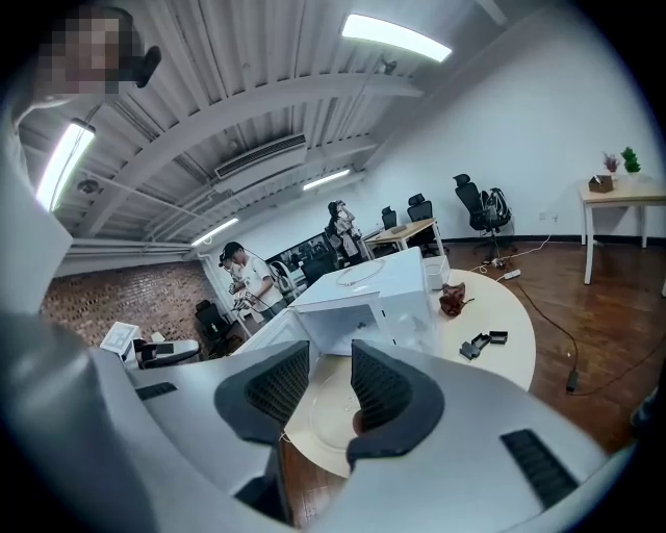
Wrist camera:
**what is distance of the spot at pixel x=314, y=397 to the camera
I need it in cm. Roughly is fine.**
41 centimeters.

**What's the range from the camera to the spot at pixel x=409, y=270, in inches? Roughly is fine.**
15 inches.

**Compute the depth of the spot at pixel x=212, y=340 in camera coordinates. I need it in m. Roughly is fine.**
3.07 meters.

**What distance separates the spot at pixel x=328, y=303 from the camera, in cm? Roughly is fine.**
45 centimeters.

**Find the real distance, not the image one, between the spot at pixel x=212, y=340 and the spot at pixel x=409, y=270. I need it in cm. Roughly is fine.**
450 centimeters.

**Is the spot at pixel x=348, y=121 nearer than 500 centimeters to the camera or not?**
Yes.

